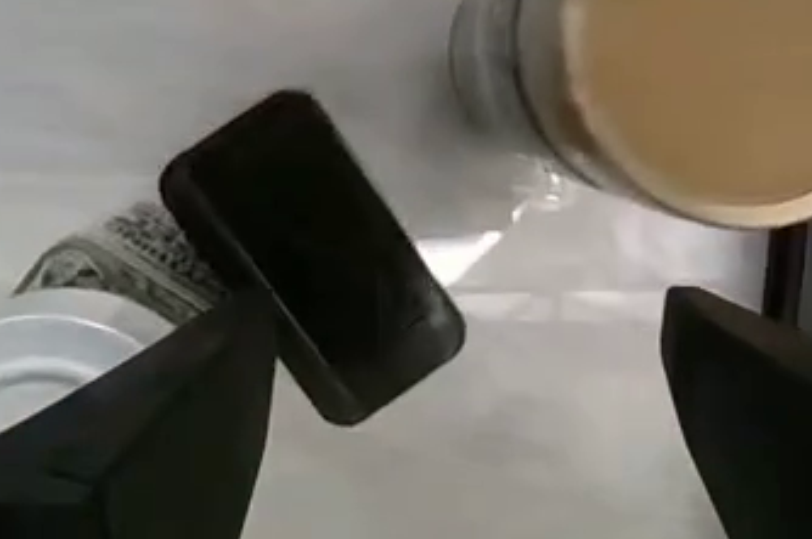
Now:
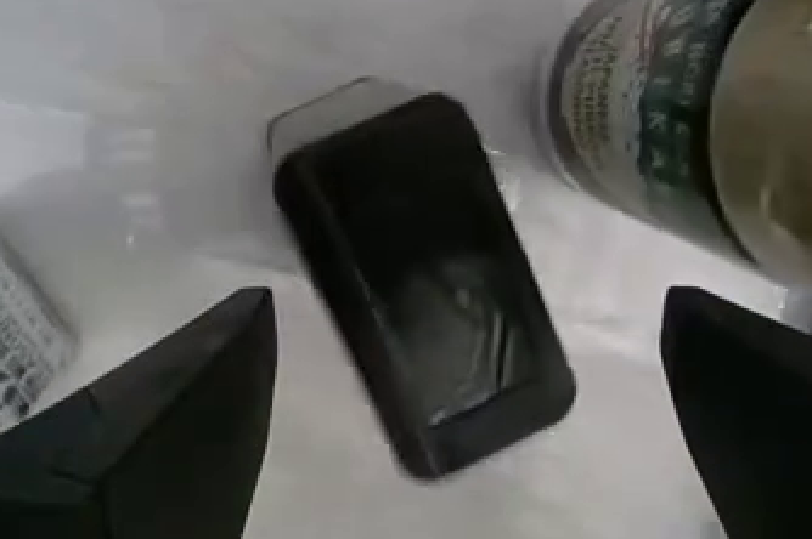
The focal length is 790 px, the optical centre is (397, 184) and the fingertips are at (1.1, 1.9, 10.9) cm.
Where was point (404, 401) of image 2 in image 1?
[313, 359]
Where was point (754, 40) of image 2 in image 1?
out of view
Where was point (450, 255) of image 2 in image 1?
[325, 228]
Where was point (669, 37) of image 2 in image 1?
[494, 5]
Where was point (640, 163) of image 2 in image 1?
[504, 115]
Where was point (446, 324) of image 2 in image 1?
[332, 286]
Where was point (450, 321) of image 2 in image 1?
[337, 283]
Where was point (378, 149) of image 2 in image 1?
[242, 148]
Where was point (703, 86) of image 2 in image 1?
[514, 40]
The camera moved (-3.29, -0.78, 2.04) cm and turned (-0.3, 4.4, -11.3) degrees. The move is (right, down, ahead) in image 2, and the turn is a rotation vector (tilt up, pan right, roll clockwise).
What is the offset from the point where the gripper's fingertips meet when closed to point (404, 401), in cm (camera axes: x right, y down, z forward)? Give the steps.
Same point in image 1: (313, 359)
Lens distortion: small
Corrected for the turn = (313, 359) rotated by (0.3, -4.4, 11.3) degrees = (219, 331)
Shift in x = 219 − 404 = -185 px
Pixels from centre = 219 − 397 = -178 px
Depth = (focal length × move right − pixels from centre × move ahead) ÷ shift = (790 × (-3.29) − (-178) × 2.04) ÷ (-185) = (-2599.1 − (-363.12)) ÷ (-185) = -2235.98 ÷ (-185) = 12.1 cm
Right of the camera = (x − centre x) × depth ÷ focal length = (404 − 397) × 12.1 ÷ 790 = 0.1 cm
Down from the camera = (y − centre y) × depth ÷ focal length = (401 − 184) × 12.1 ÷ 790 = 3.3 cm
Offset = (right, down, depth) − fingertips = (0.1, 3.3, 12.1) − (1.1, 1.9, 10.9) = (-1.0, 1.4, 1.2) cm
Between the fingers? no
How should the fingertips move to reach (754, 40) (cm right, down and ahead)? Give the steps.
Same point in image 1: out of view, so can't triangulate
Depth by eye ≈ 11.2 cm
Right of the camera = (x − centre x) × depth ÷ focal length = (754 − 397) × 11.2 ÷ 790 = 5.1 cm
Down from the camera = (y − centre y) × depth ÷ focal length = (40 − 184) × 11.2 ÷ 790 = -2.0 cm
Offset = (right, down, depth) − fingertips = (5.1, -2.0, 11.2) − (1.1, 1.9, 10.9) = (4.0, -3.9, 0.3) cm
Between the fingers? no
